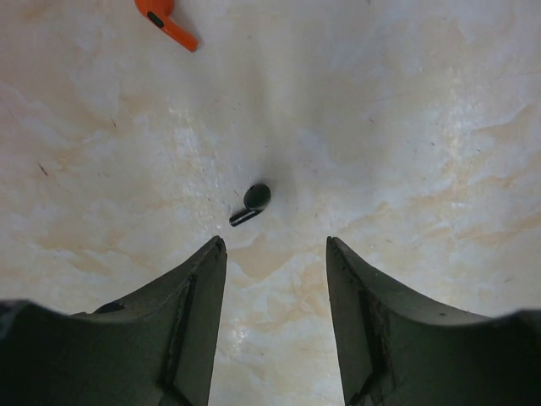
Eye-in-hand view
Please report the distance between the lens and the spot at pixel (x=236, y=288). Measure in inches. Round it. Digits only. 8
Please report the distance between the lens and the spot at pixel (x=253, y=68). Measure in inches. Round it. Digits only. 6
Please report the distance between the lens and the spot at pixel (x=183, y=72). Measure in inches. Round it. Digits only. 6
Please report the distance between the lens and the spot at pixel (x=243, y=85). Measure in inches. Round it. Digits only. 6
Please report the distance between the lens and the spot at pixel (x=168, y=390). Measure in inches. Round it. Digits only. 3
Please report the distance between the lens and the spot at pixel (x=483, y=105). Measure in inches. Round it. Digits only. 6
